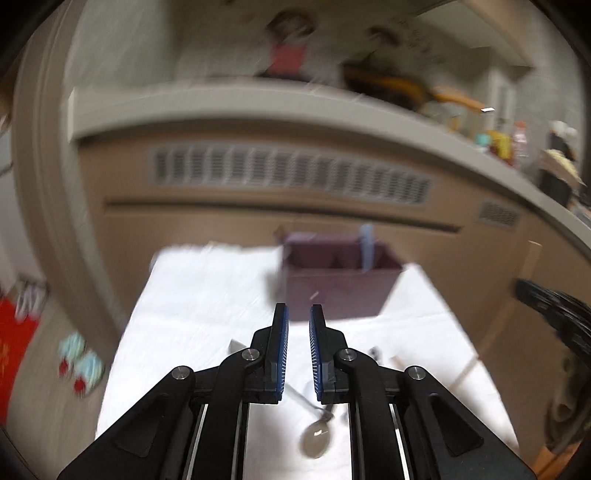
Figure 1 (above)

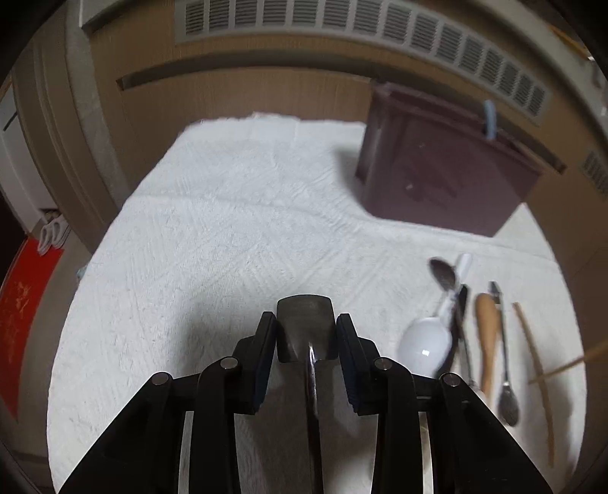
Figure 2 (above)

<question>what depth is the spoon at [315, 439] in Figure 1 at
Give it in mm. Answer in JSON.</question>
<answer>{"result_mm": 185}</answer>
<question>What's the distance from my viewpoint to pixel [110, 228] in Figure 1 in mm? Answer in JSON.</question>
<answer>{"result_mm": 394}</answer>
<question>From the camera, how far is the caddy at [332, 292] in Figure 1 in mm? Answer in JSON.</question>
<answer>{"result_mm": 308}</answer>
